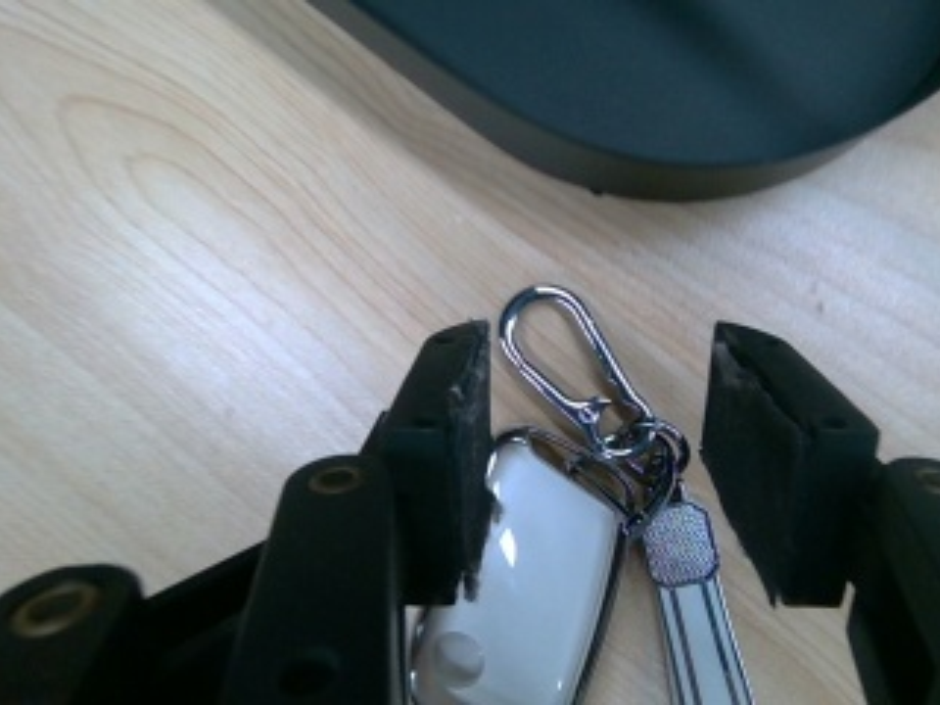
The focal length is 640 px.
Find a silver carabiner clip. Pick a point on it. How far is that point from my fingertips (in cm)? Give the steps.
Where the fingertips would meet: at (598, 389), depth ≈ 11.2 cm
Silver carabiner clip: at (624, 445), depth ≈ 14.7 cm
Forward = object depth − fingertip depth = 14.7 − 11.2 = 3.5 cm
Right of the fingertips ≈ 0.9 cm
Down from the fingertips ≈ 1.5 cm
Total distance = √(forward² + right² + down²) = √(3.5² + 0.9² + 1.5²) = 3.9 cm
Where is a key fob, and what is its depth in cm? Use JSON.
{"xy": [503, 650], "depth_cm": 13.7}
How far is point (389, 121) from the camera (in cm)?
15.3
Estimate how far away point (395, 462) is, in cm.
7.3
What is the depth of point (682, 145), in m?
0.15
